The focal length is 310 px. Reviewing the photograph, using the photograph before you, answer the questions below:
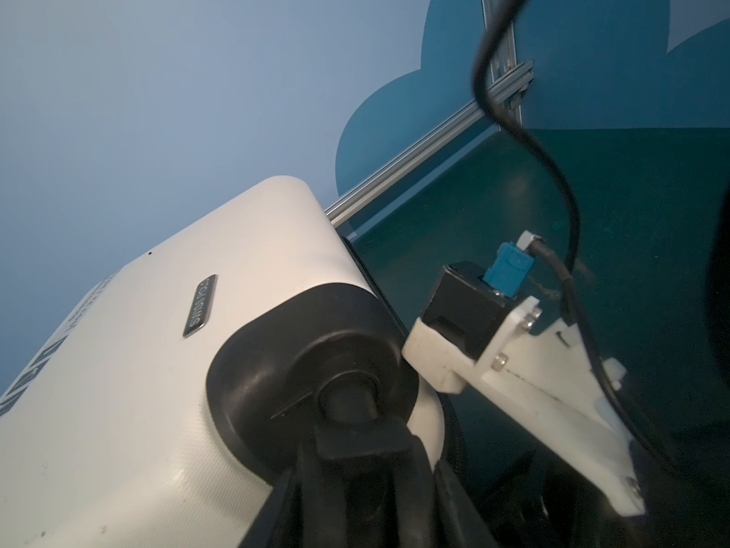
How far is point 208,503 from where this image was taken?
9.0cm

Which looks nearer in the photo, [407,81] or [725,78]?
[725,78]

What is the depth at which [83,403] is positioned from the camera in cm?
13.9

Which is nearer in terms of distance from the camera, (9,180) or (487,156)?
(9,180)

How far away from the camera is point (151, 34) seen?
1.259 feet

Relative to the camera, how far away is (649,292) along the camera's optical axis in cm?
28.6

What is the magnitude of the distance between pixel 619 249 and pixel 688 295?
73 mm

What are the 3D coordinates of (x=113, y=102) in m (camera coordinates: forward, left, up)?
(0.390, 0.312, 0.199)

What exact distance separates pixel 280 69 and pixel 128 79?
18.9 centimetres

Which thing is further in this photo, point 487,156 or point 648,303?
point 487,156

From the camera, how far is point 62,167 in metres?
0.392

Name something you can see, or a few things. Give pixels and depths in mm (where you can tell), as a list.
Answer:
- black wheel (346, 407)
- shell (120, 380): 139 mm

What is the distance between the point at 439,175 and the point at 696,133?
0.349 m

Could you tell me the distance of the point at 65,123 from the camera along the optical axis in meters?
0.379

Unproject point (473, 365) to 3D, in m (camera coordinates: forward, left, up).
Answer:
(0.112, -0.040, -0.032)

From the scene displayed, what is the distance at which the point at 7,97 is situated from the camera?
35.2 centimetres

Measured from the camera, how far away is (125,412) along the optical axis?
0.391 feet

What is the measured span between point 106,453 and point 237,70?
1.530 ft
